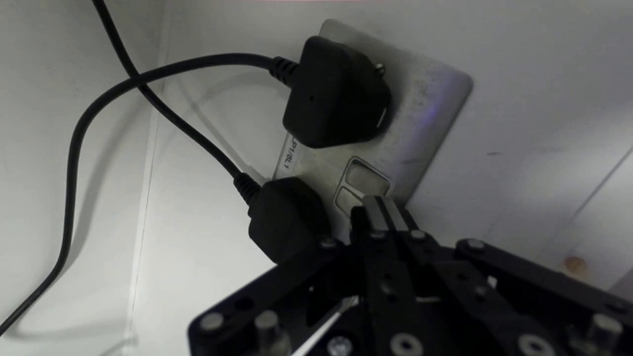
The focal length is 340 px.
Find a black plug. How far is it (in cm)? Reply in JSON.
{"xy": [289, 226], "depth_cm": 18.8}
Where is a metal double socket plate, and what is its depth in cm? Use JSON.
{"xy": [377, 167], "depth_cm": 17.2}
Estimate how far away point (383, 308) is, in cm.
8.1
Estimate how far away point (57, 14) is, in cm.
23.1
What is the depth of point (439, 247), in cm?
12.0
